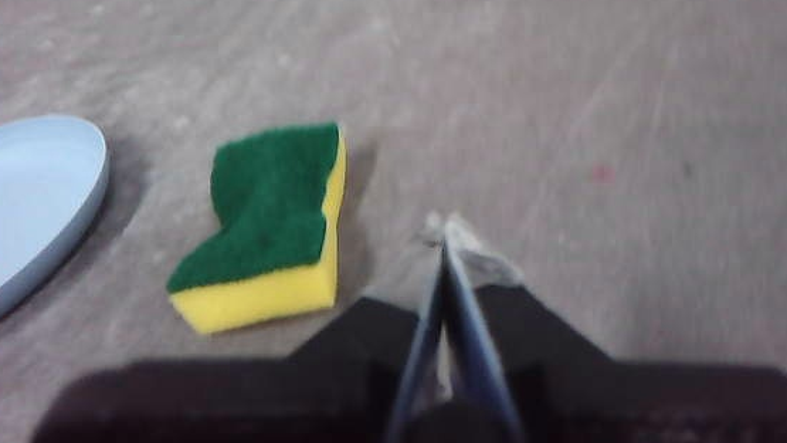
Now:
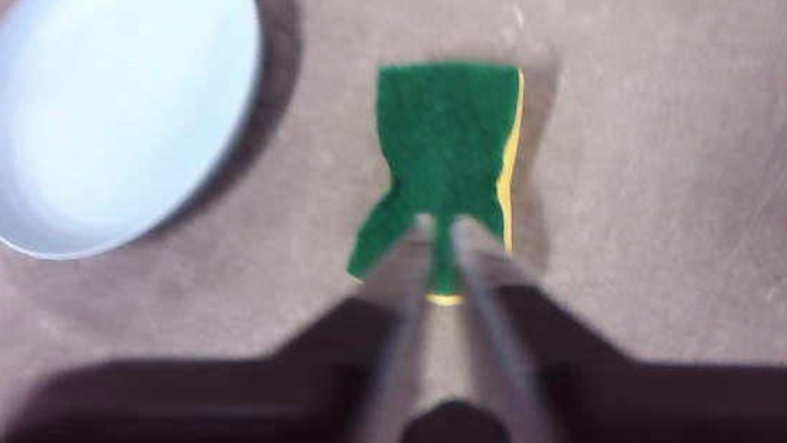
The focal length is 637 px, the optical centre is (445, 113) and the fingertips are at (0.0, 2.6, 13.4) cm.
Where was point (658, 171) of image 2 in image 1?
[460, 189]
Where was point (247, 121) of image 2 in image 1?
[80, 234]
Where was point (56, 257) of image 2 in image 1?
out of view
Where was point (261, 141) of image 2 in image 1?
[91, 261]
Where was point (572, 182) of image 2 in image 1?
[391, 213]
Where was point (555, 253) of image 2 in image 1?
[378, 264]
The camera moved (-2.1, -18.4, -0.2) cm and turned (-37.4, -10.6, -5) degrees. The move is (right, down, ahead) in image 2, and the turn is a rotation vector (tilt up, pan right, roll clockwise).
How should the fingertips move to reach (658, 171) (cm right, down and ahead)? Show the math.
In image 1: (460, 189)
Lens distortion: small
Corrected for the turn = (460, 189) rotated by (37.4, 10.6, 5) degrees = (609, -261)
Parallax in y = -261 - 171 = -432 px
Pixels from centre = -261 - 113 = -374 px
Depth = (focal length · move down - pixels from centre · move ahead) / parallax = (637 · (-18.4) - (-374) · (-0.2)) / (-432) = (-11720.8 - 74.8) / (-432) = -11795.6 / (-432) = 27.3 cm
Right of the camera = (x - centre x) · depth / focal length = (658 - 445) · 27.3 / 637 = 9.1 cm
Down from the camera = (y - centre y) · depth / focal length = (171 - 113) · 27.3 / 637 = 2.5 cm
Offset = (right, down, depth) - fingertips = (9.1, 2.5, 27.3) - (0.0, 2.6, 13.4) = (9.1, -0.1, 13.9) cm
Is that point where the fingertips would close? no
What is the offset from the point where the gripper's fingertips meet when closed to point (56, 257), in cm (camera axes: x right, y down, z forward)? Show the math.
In image 1: out of view, so can't triangulate
Depth ≈ 30.8 cm
Right of the camera = (x - centre x) · depth / focal length = (56 - 445) · 30.8 / 637 = -18.8 cm
Down from the camera = (y - centre y) · depth / focal length = (257 - 113) · 30.8 / 637 = 7.0 cm
Offset = (right, down, depth) - fingertips = (-18.8, 7.0, 30.8) - (0.0, 2.6, 13.4) = (-18.8, 4.4, 17.4) cm
Is that point where the fingertips would close? no
